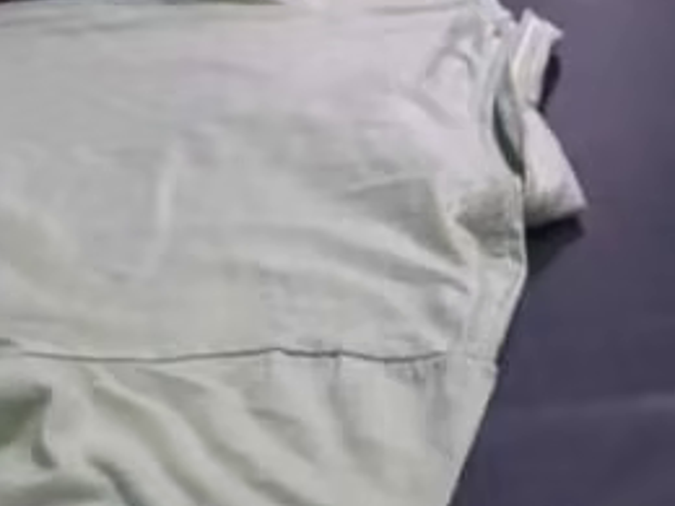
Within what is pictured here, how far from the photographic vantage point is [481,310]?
308 millimetres

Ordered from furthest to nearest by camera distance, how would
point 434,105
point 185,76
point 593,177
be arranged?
point 185,76
point 434,105
point 593,177

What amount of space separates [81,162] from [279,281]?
158mm

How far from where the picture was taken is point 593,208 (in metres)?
0.365

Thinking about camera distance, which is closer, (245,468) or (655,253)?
(245,468)

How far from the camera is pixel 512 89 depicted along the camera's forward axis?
17.04 inches

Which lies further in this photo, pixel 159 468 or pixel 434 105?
pixel 434 105

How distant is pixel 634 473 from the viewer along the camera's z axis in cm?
24.6

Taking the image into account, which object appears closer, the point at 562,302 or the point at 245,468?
the point at 245,468

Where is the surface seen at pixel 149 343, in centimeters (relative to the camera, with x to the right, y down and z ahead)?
(-6.8, 3.3, 31.0)

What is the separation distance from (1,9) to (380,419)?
0.514 m

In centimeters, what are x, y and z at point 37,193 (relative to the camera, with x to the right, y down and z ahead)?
(-14.2, -2.8, 41.1)

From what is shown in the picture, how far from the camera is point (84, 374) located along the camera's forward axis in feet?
0.973

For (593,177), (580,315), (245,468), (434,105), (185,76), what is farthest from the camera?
(185,76)

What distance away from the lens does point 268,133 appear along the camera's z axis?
17.19 inches

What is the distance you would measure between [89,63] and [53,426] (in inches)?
13.04

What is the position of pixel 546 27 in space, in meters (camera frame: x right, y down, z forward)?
(0.118, -0.126, 0.494)

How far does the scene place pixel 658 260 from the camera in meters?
0.330

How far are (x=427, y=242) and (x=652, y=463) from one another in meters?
0.128

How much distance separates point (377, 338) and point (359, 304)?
20 millimetres

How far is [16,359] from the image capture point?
11.97 inches

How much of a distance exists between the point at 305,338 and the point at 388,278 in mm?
44

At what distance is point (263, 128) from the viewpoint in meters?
0.442
